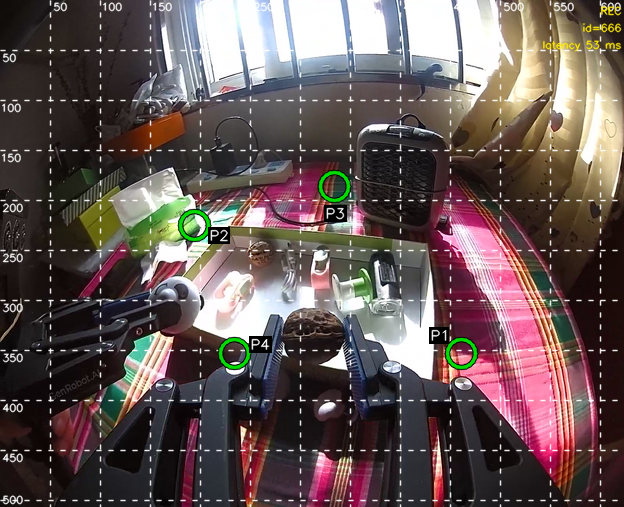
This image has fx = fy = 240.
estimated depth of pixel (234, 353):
18.4 cm.
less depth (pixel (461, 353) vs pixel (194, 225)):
Pixel (461, 353).
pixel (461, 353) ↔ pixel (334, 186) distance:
35.1 cm.
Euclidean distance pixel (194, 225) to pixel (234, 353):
25.2 cm.
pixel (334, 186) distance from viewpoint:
42.7 cm.
